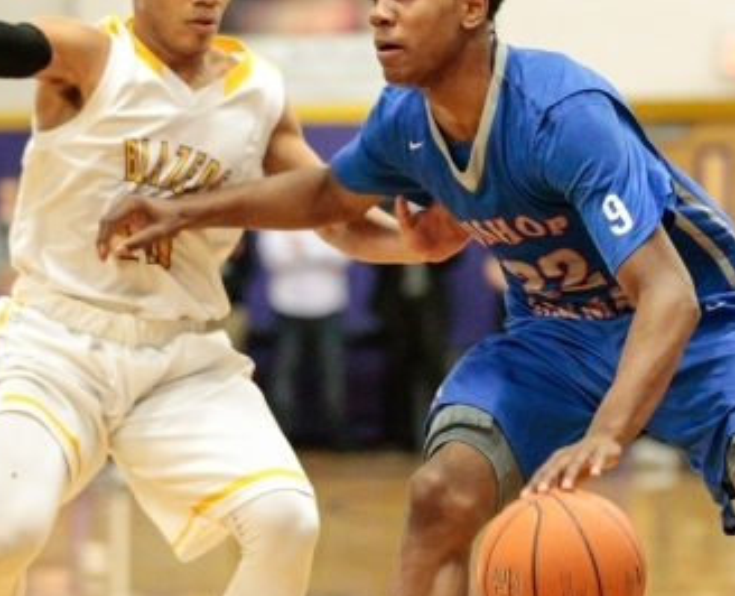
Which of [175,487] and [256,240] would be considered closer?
[175,487]

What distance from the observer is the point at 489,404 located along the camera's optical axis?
4.91m

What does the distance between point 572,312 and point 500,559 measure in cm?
81

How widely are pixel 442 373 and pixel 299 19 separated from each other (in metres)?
3.23

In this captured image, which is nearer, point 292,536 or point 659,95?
point 292,536

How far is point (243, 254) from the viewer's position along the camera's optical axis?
17284mm

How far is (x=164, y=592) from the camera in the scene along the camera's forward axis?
9.61 m

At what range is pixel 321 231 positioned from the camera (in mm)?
5688

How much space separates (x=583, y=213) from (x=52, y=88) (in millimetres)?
1512

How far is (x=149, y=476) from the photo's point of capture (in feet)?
17.6

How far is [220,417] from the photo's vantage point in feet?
17.6

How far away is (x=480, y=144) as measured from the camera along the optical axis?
4811 millimetres

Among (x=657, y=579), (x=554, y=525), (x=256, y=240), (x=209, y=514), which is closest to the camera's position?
(x=554, y=525)

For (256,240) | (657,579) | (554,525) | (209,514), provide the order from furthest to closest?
(256,240) → (657,579) → (209,514) → (554,525)

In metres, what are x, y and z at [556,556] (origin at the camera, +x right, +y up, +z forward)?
(0.38, -0.52, 4.45)

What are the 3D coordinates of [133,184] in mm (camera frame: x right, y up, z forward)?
(-575, 278, 5480)

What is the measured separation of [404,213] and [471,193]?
1.66 ft

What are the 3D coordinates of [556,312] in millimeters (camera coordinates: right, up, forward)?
(438, -34, 5147)

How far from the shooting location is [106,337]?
17.8 feet

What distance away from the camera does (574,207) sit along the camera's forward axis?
4.81m

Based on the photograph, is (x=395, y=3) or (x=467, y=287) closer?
(x=395, y=3)

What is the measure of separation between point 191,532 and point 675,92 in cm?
1288

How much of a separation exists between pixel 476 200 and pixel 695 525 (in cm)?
752
